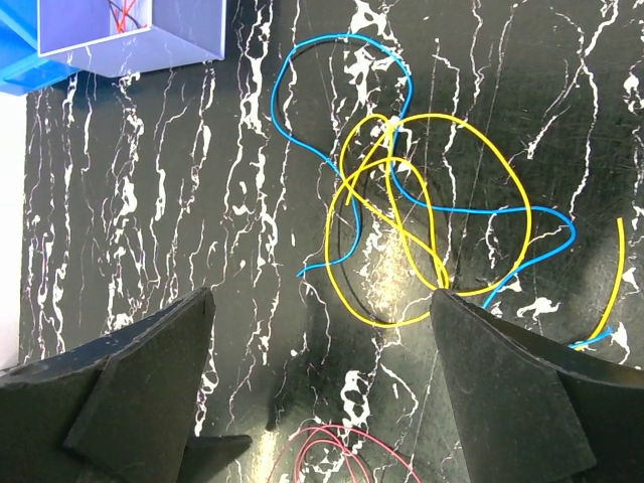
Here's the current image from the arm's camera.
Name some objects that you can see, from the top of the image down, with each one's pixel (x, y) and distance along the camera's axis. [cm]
1. purple box: [81, 34]; 39.2 cm
2. yellow wire: [442, 274]; 26.5 cm
3. yellow wire: [602, 324]; 22.2 cm

